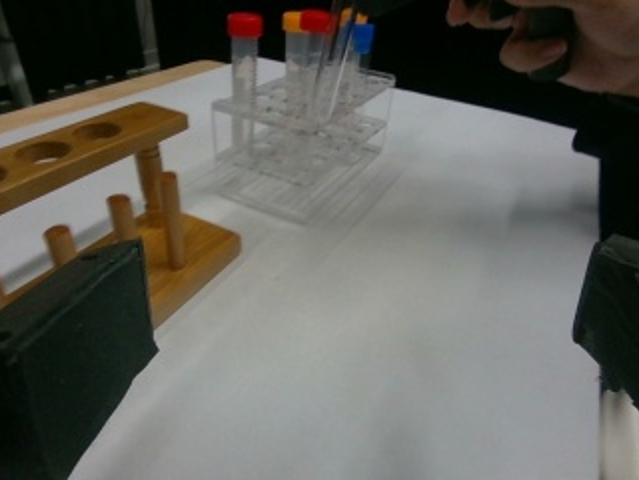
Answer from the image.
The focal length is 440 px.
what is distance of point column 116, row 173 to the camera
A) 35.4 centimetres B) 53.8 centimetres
A) 35.4 centimetres
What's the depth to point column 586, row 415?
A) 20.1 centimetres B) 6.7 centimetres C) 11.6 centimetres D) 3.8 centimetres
A) 20.1 centimetres
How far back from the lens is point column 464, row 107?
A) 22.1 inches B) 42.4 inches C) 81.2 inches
A) 22.1 inches
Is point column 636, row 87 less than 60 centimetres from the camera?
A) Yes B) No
A) Yes
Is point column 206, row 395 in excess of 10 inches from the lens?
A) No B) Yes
A) No
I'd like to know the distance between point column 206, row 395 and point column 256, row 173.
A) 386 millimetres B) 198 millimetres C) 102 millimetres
B) 198 millimetres
